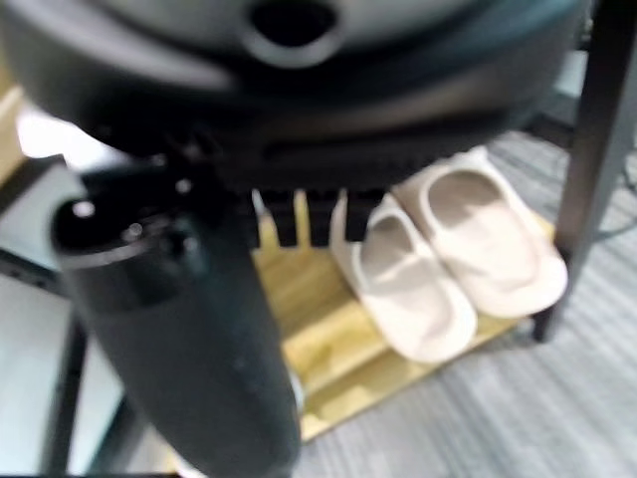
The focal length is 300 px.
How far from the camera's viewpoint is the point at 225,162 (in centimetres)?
6.1

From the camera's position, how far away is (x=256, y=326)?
0.228 ft

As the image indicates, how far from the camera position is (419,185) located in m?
0.35

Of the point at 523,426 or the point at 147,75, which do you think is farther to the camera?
the point at 523,426

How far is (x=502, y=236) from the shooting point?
310 millimetres

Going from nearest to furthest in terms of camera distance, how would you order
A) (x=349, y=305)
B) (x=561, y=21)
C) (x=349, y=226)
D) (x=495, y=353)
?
(x=561, y=21)
(x=349, y=226)
(x=349, y=305)
(x=495, y=353)

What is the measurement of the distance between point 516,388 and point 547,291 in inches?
10.97

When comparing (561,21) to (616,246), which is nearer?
(561,21)

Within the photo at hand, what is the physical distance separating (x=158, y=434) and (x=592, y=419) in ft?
1.90

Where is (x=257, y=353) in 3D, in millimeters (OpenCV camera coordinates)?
(-14, 24, 69)

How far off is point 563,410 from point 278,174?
0.58 meters

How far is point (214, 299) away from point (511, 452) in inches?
22.32

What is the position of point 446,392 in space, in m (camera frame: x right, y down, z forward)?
(0.220, 0.251, 0.517)

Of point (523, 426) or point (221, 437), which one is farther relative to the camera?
point (523, 426)

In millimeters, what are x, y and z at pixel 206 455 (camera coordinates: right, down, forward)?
(-26, 49, 70)

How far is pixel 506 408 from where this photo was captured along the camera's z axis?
1.532ft

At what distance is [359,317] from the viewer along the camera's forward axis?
0.38 metres

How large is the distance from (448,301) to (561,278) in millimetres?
106

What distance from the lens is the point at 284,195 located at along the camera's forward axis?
0.09 m

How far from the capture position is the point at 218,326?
0.06m

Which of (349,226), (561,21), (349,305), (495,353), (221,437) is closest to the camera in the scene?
(561,21)

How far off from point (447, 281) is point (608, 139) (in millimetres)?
172

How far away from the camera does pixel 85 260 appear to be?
5.0cm
